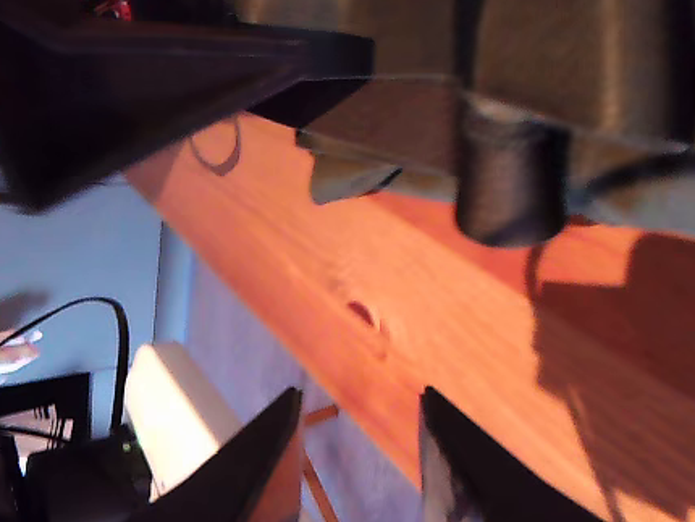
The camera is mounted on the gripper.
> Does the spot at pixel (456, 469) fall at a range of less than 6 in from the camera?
yes
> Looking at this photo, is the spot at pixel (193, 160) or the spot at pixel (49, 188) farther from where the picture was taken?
the spot at pixel (193, 160)
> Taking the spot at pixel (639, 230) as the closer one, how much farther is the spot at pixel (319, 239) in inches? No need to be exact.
5 in
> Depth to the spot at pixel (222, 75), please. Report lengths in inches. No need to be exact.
8 in
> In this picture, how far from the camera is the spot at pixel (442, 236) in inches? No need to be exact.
9 in
